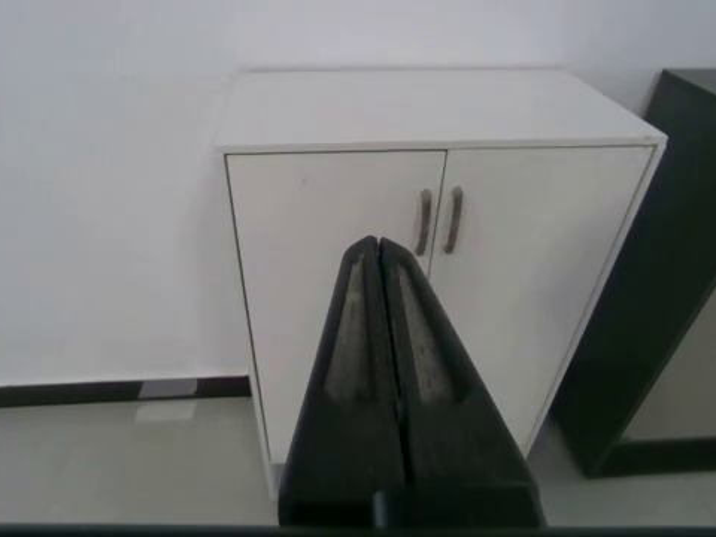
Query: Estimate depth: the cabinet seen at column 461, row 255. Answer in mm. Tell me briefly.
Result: The camera sees the cabinet seen at column 461, row 255 at a depth of 623 millimetres.
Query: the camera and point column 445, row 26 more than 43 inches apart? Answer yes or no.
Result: no
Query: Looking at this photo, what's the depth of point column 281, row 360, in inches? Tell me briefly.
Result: The distance from the camera to point column 281, row 360 is 27.3 inches.
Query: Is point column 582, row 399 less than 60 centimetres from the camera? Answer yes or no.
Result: no
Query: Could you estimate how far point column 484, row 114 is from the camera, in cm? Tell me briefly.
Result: The distance between the lens and point column 484, row 114 is 58.3 centimetres.
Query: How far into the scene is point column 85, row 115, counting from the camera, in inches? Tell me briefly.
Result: The distance from the camera to point column 85, row 115 is 27.0 inches.
